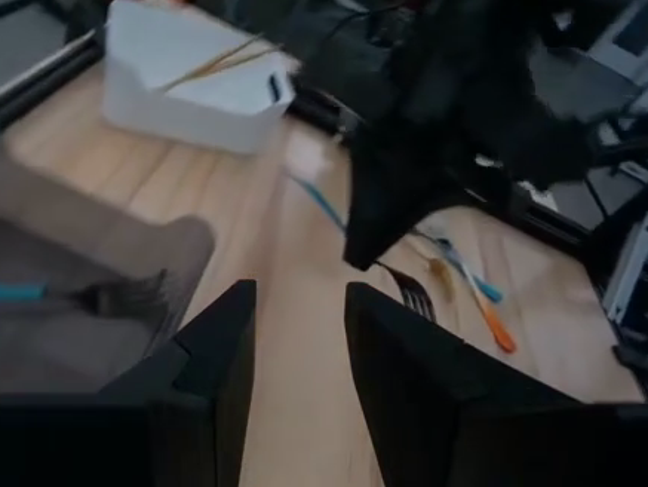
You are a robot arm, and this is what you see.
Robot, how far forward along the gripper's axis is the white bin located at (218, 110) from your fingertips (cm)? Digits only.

40.4

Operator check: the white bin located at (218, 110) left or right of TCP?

left

